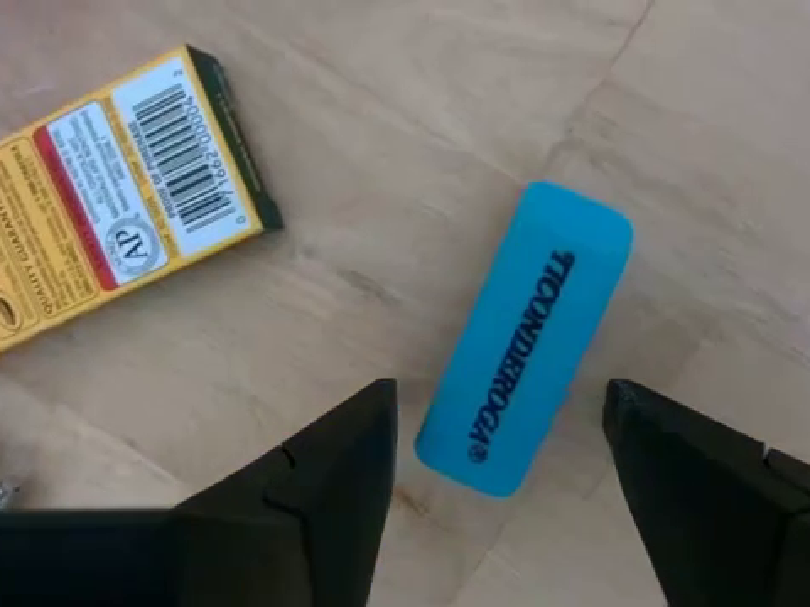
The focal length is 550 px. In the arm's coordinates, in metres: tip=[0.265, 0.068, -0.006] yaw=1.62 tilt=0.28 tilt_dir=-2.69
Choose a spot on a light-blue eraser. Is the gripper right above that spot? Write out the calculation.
Light-blue eraser: pixel (530, 329)
Going straight down, the gripper lands at: (503, 397)
Offset right in the image ≈ 0.005 m
Offset up in the image ≈ 0.016 m
Image right, in the arm's axes = (cos(yaw), sin(yaw)) = (cos(1.62), sin(1.62)) = (-0.049, 0.999)
Image up, in the arm's axes = (-sin(yaw), cos(yaw)) = (-0.999, -0.049)
Move = offset right * image right + offset up * image up = 0.005 * (-0.049, 0.999) + 0.016 * (-0.999, -0.049) = (-0.016, 0.004) m
Target = tip + move = (0.265, 0.068) + (-0.016, 0.004) = (0.249, 0.072) m
Length of the move = sqrt((-0.016)^2 + 0.004^2) = 0.016 m
Lined up (within 0.02 m)? 0.016 < 0.02, so yes
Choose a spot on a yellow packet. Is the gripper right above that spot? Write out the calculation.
Yellow packet: pixel (85, 186)
Going straight down, the gripper lands at: (503, 397)
Offset right in the image ≈ -0.079 m
Offset up in the image ≈ 0.042 m
Image right, in the arm's axes = (cos(yaw), sin(yaw)) = (cos(1.62), sin(1.62)) = (-0.049, 0.999)
Image up, in the arm's axes = (-sin(yaw), cos(yaw)) = (-0.999, -0.049)
Move = offset right * image right + offset up * image up = -0.079 * (-0.049, 0.999) + 0.042 * (-0.999, -0.049) = (-0.038, -0.081) m
Target = tip + move = (0.265, 0.068) + (-0.038, -0.081) = (0.227, -0.013) m
Length of the move = sqrt((-0.038)^2 + (-0.081)^2) = 0.089 m
Lined up (within 0.02 m)? 0.089 >= 0.02, so no
